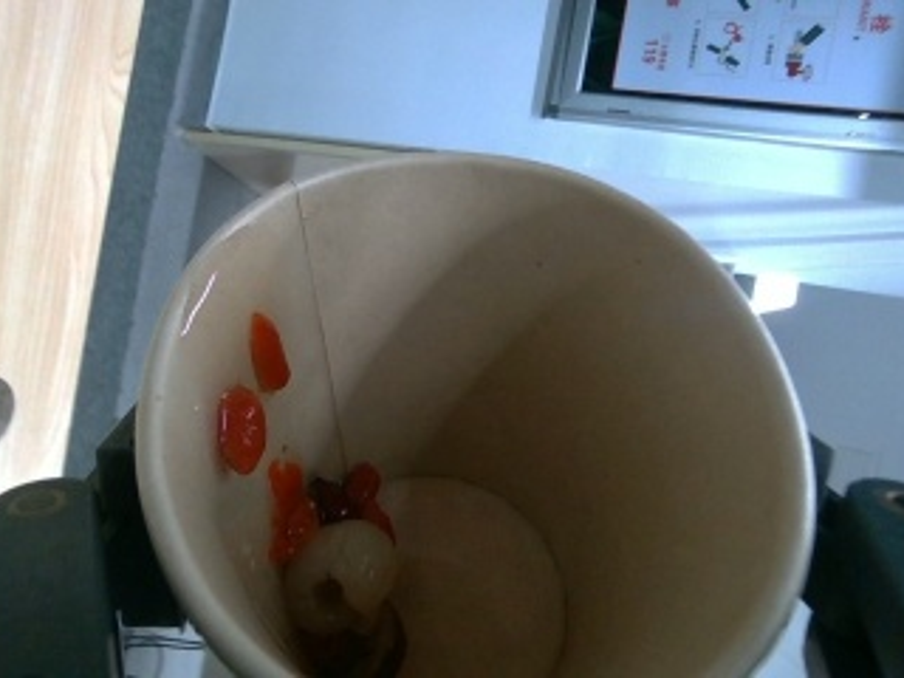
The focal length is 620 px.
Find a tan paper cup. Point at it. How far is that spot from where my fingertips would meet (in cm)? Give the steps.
Where the fingertips would meet: at (428, 374), depth ~ 11.2 cm
Tan paper cup: at (532, 354), depth ~ 12.3 cm
Forward = object depth - fingertip depth = 12.3 - 11.2 = 1.1 cm
Right of the fingertips ~ 2.2 cm
Down from the fingertips ~ -0.3 cm
Straight-line distance = sqrt(forward**2 + right**2 + down**2) = sqrt(1.1**2 + 2.2**2 + (-0.3)**2) = 2.5 cm
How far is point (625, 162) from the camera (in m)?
1.374
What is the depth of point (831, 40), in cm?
128.7
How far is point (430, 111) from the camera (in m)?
1.446
